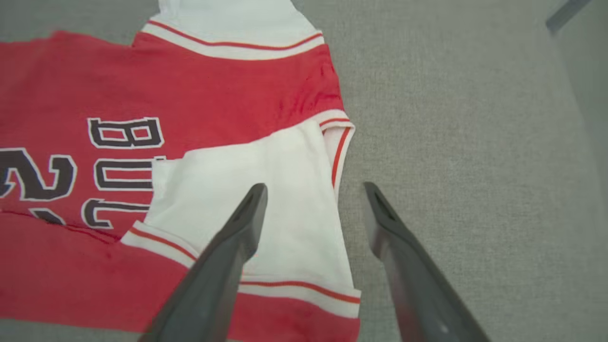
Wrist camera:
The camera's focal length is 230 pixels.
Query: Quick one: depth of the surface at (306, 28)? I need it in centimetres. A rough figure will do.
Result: About 21 cm.
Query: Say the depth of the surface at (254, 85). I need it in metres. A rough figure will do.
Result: 0.19 m or so.
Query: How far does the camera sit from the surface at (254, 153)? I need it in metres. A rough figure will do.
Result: 0.18 m.
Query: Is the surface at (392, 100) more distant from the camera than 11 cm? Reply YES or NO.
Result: YES
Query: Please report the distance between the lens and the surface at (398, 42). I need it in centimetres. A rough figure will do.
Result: The surface at (398, 42) sits about 22 cm away.
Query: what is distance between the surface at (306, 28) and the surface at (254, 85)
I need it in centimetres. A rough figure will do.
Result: Roughly 7 cm.
